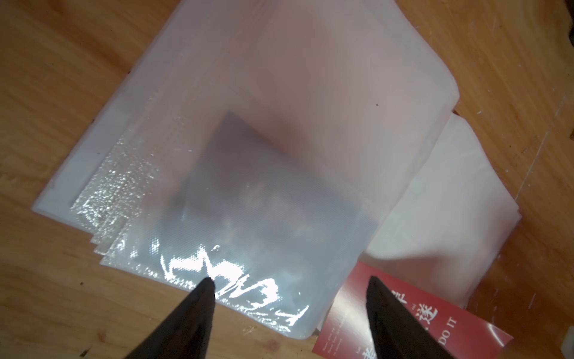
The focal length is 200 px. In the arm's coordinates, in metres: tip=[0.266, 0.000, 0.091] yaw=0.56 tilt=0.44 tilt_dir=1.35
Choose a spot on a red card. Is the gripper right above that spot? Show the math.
Red card: pixel (467, 335)
Spot straight below the gripper: (260, 228)
Gap right in the picture: about 0.175 m
Gap up in the picture: about -0.097 m
Picture right, in the arm's axes = (cos(yaw), sin(yaw)) = (cos(0.56), sin(0.56)) = (0.847, 0.531)
Picture up, in the arm's axes = (-sin(yaw), cos(yaw)) = (-0.531, 0.847)
Move = gap right * picture right + gap up * picture up = 0.175 * (0.847, 0.531) + (-0.097) * (-0.531, 0.847) = (0.200, 0.011) m
Target = tip + move = (0.266, 0.000) + (0.200, 0.011) = (0.466, 0.011) m
Distance to move = sqrt(0.200^2 + 0.011^2) = 0.200 m
Lined up (within 0.02 m)? 0.200 >= 0.02, so no
